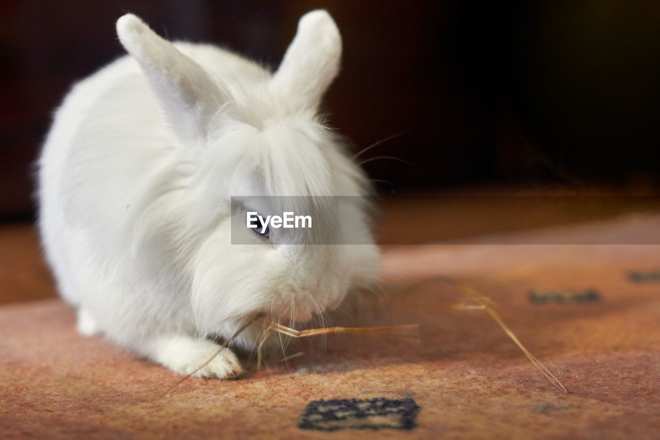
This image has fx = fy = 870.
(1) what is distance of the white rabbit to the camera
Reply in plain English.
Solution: The distance between the lens and the white rabbit is 22.2 inches.
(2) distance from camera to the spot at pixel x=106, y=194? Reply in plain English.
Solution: The spot at pixel x=106, y=194 is at a depth of 22.6 inches.
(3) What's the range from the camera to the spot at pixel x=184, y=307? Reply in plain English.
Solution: As far as I can tell, the spot at pixel x=184, y=307 is 22.7 inches from the camera.
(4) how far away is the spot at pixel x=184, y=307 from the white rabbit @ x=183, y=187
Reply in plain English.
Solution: Measured in 3D, the distance from the white rabbit @ x=183, y=187 to the spot at pixel x=184, y=307 is 3.1 inches.
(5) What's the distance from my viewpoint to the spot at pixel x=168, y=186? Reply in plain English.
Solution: The estimated depth of the spot at pixel x=168, y=186 from the camera is 22.2 inches.
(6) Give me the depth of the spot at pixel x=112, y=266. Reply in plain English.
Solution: In camera coordinates, the spot at pixel x=112, y=266 has a depth of 22.8 inches.
